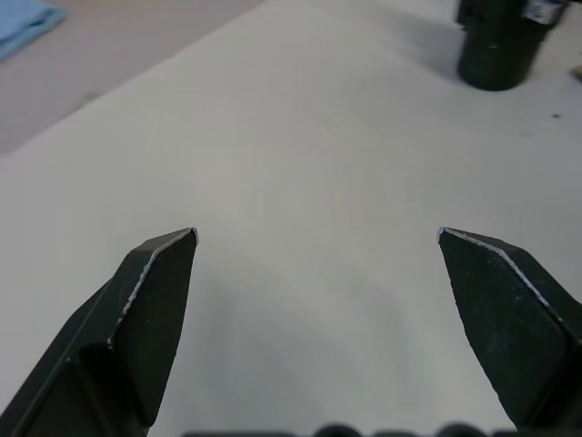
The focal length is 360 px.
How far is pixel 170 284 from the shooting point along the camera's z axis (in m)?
0.078

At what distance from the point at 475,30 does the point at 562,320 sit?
0.707ft

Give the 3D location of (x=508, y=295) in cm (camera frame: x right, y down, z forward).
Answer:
(4.3, 1.5, 7.1)

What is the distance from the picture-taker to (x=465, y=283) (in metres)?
0.089

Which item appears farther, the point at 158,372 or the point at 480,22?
the point at 480,22

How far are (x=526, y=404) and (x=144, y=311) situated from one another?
7.3 centimetres

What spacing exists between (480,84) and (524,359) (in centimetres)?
22.6

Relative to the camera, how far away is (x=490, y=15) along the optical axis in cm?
20.3

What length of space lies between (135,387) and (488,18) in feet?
0.815

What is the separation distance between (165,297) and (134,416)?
2.2 cm

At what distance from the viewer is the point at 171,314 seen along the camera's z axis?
0.078 metres

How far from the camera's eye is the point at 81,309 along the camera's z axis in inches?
2.45

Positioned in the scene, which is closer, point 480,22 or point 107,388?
point 107,388

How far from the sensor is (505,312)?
0.072 meters

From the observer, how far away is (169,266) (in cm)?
7.8

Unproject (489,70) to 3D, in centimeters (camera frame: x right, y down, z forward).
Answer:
(12.7, -9.6, 22.8)

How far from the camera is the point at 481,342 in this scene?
0.081 metres

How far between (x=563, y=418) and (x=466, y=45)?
0.773 feet

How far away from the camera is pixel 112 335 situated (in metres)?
0.057

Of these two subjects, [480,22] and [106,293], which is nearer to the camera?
[106,293]

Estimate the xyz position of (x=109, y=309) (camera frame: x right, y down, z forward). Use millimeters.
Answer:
(-32, 15, 61)
